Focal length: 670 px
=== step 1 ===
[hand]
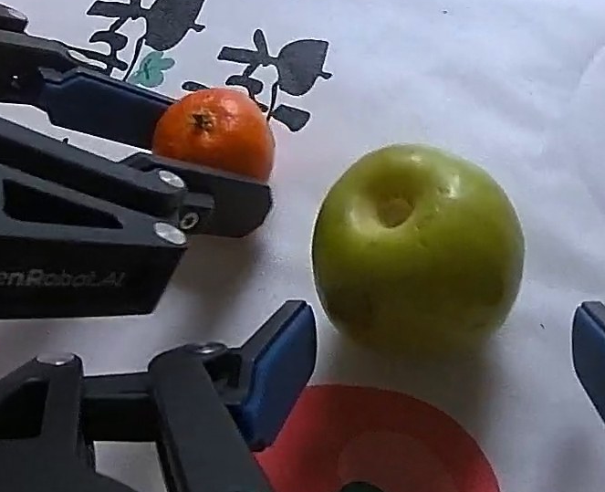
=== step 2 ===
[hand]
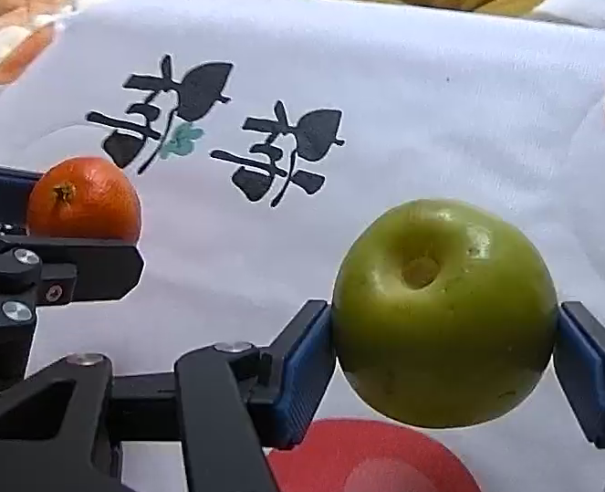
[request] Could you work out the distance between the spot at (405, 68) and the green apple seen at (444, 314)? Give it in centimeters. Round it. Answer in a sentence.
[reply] It's about 19 centimetres.
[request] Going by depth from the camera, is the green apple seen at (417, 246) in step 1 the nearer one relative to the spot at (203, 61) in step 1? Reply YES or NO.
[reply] YES
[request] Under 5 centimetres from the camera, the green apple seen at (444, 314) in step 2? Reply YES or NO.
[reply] NO
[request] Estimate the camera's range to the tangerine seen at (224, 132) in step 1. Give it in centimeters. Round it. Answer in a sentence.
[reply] It's roughly 20 centimetres from the lens.
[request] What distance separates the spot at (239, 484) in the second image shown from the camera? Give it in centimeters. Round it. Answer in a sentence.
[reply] I'd say 7 centimetres.
